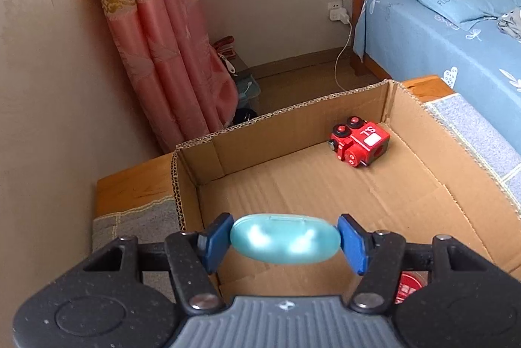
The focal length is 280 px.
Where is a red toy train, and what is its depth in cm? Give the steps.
Location: (359, 146)
Endpoints: (331, 132), (384, 153)
Size in pixels = sqrt((384 - 331)**2 + (153 - 132)**2) = 57 px
True size ~ 6.2 cm
Distance = focal length * true size / size in pixels = 280 * 6.2 / 57 = 30.5 cm
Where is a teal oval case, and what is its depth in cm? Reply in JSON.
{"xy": [284, 244], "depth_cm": 12.5}
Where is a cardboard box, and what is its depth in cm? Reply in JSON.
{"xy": [477, 200], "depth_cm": 21.5}
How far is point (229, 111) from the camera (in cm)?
98.9
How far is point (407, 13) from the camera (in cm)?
86.1
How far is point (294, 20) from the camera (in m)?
1.230
